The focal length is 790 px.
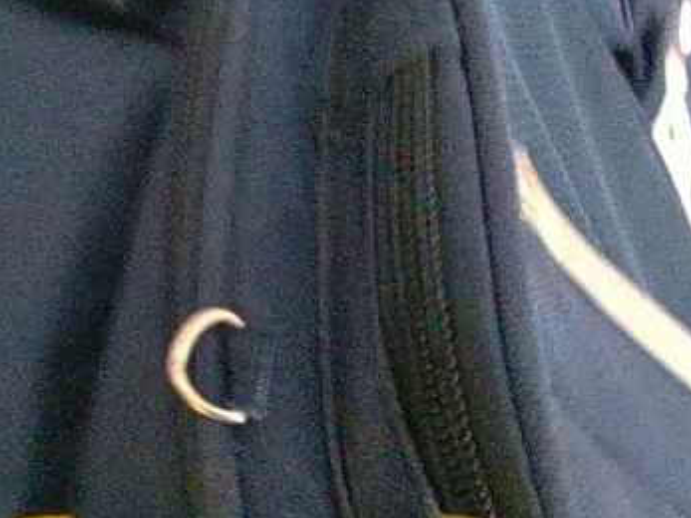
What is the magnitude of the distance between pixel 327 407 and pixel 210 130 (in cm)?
3.9

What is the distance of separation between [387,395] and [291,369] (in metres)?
0.013

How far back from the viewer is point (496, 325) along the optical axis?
0.094 metres

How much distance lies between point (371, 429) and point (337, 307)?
1.6cm

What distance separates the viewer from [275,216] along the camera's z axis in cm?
10.3

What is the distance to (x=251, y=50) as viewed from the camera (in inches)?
4.27

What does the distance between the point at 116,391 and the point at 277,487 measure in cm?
2.5

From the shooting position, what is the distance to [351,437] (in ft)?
0.323

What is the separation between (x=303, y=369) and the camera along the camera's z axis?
0.325ft

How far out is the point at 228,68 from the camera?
105 mm

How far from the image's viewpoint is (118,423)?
98mm

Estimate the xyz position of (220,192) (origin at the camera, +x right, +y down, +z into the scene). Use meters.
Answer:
(-0.016, -0.008, 0.099)

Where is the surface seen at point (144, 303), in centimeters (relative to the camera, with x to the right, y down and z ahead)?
(-2.7, 0.6, 10.1)

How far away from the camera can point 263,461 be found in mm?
92

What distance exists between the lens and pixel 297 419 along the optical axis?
0.317ft

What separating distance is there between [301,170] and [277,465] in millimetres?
40

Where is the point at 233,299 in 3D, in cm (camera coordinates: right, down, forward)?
(-1.4, 0.5, 9.6)

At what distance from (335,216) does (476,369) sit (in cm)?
2.9
